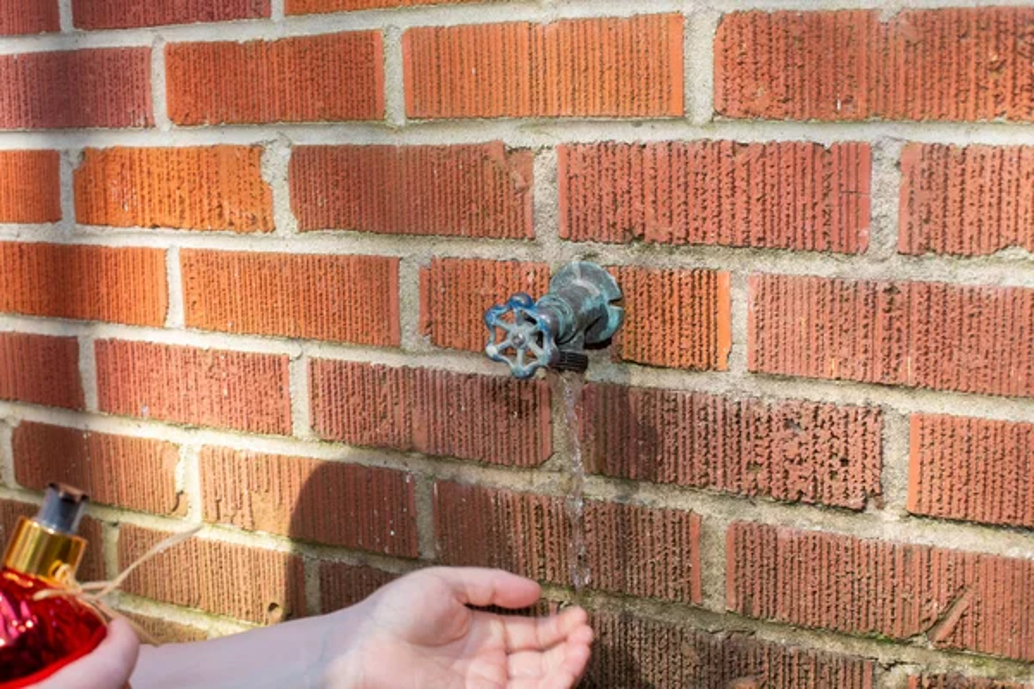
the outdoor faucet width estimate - 5 centimetres
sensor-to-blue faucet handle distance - 115 centimetres
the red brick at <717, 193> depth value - 118 centimetres
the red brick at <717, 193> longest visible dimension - 18 centimetres
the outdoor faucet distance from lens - 116 centimetres
